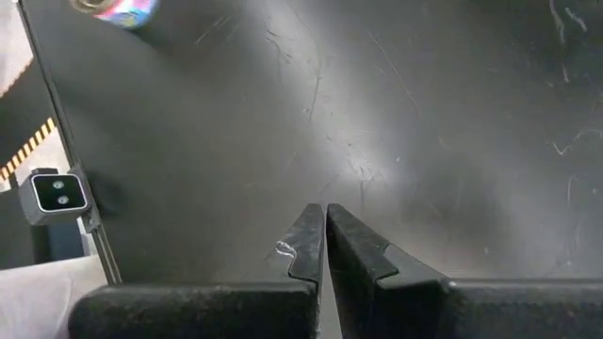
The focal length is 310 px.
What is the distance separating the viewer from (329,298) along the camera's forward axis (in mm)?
234

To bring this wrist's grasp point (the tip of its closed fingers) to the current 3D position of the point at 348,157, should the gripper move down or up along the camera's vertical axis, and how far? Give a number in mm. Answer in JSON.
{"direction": "up", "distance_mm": 27}

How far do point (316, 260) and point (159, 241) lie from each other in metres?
0.279

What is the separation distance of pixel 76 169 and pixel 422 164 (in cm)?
36.4

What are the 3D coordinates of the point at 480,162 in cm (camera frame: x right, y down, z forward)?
(11.8, -0.4, 19.9)

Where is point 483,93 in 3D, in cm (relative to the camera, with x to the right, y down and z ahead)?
(12.1, -5.0, 20.0)

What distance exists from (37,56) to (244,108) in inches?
13.24

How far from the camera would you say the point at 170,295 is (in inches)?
1.34

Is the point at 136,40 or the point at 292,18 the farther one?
the point at 136,40

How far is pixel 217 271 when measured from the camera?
273mm

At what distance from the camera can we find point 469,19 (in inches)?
8.10

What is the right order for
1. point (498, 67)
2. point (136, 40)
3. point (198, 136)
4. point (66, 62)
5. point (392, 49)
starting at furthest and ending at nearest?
point (66, 62) → point (136, 40) → point (198, 136) → point (392, 49) → point (498, 67)

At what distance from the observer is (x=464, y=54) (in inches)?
8.11

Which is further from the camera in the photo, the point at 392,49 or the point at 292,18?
the point at 292,18

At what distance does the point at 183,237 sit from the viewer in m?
0.290

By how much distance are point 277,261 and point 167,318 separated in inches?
1.30

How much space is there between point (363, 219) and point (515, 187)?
0.326ft

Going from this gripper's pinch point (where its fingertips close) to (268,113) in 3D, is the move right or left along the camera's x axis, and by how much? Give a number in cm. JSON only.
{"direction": "left", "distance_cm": 3.8}

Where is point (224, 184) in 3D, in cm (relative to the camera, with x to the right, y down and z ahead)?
(-6.8, 1.3, 27.5)

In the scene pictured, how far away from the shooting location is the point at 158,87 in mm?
311

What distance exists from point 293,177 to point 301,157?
0.056ft

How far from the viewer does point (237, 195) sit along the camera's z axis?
0.883 feet

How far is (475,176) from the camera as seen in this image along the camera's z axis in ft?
0.656

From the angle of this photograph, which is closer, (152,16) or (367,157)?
(367,157)

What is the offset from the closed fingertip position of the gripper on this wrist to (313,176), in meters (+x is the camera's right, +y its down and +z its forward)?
(-0.001, -0.013, 0.134)

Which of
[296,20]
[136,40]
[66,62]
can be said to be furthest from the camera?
[66,62]

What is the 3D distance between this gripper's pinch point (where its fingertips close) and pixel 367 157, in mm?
128
